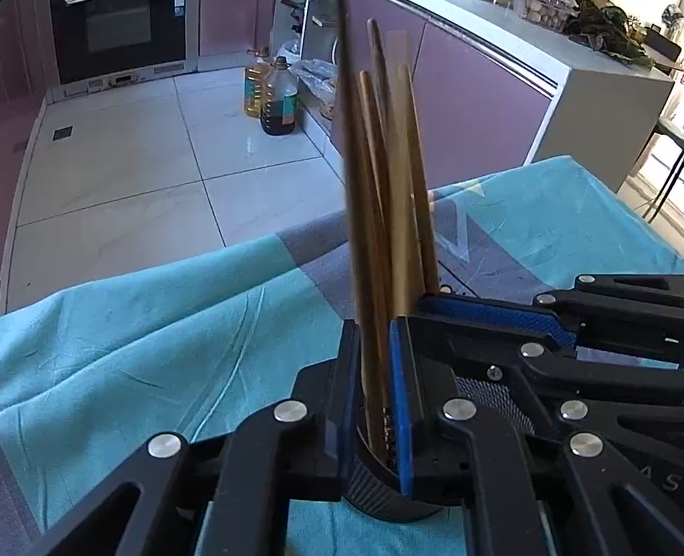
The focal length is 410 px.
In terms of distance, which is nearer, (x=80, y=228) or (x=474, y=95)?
(x=474, y=95)

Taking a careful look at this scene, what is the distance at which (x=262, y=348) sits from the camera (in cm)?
25.6

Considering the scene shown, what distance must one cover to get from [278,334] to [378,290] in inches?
5.30

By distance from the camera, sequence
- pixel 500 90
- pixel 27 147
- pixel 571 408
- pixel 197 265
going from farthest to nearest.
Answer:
pixel 27 147 > pixel 500 90 > pixel 197 265 > pixel 571 408

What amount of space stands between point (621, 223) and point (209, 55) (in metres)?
2.164

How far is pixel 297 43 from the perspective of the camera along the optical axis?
5.030ft

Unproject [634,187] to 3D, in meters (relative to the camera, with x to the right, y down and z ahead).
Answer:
(2.074, -0.584, 2.332)

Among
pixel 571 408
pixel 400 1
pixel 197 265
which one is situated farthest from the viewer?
pixel 400 1

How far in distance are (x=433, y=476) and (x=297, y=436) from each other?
2.8 cm

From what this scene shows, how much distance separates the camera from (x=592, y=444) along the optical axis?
0.214ft

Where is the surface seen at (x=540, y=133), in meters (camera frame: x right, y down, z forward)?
(0.346, -0.246, 0.626)

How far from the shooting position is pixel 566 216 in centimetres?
38.8

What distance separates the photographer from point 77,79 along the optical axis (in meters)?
1.638

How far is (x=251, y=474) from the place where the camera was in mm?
67

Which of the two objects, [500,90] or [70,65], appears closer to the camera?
[500,90]

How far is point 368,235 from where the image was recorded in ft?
0.471

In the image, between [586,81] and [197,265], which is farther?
[586,81]

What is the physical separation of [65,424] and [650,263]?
52.9 centimetres

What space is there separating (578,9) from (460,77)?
374 mm

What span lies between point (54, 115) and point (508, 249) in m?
2.159

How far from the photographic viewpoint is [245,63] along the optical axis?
202.7 cm

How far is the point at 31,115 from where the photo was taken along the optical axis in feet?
4.537

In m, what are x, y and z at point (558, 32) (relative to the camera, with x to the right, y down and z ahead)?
(0.490, -0.550, 0.719)
